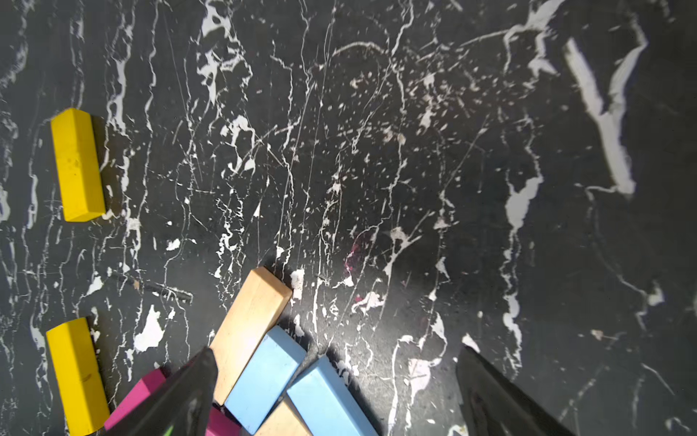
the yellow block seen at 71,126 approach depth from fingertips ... 0.16 meters
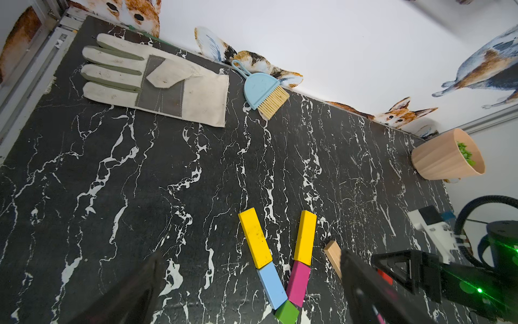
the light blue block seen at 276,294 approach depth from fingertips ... 0.11 meters
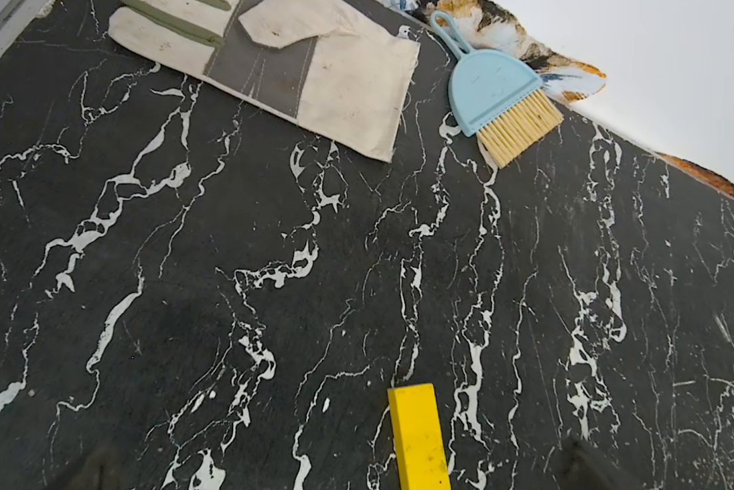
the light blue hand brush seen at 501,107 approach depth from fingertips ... 0.37 meters
